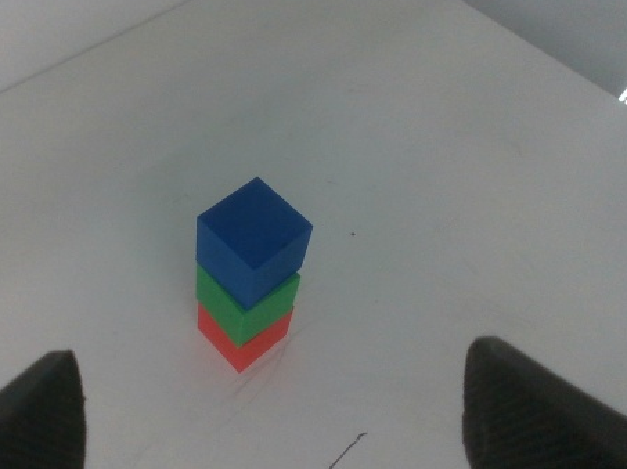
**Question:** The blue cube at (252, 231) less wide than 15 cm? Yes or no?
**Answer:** Yes

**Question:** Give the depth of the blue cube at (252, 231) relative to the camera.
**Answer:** 14 in

